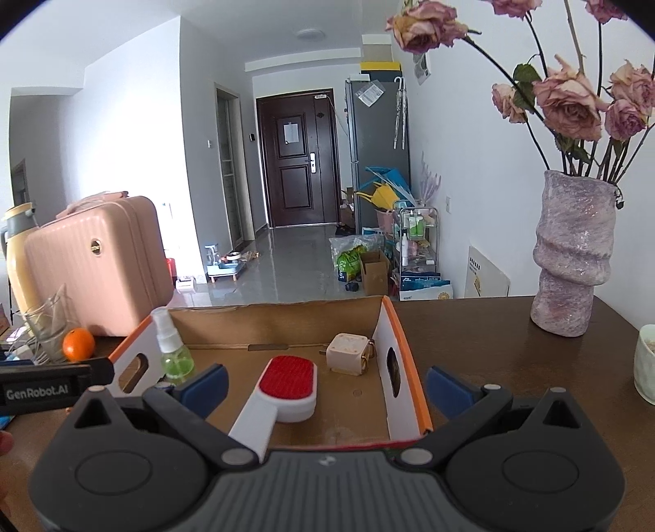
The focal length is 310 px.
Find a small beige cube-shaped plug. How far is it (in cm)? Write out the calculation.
Position in the image: (348, 354)
Opposite edges: (345, 374), (352, 334)
Size in the image = sqrt((352 - 345)^2 + (374 - 334)^2) = 41 px
Real size ≈ 4.8 cm
Distance from the camera = focal length * real size / size in the image = 310 * 4.8 / 41 = 36.3 cm
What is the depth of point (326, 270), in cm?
289.1
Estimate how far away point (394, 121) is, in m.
2.458
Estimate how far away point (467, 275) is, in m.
1.349
